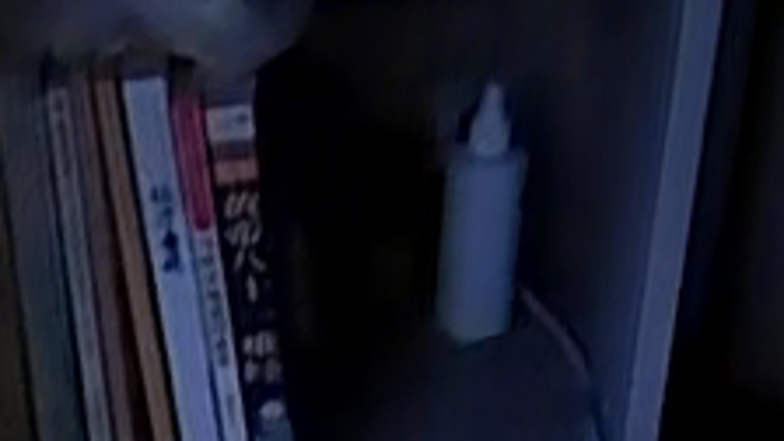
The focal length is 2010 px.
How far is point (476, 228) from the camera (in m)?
1.29
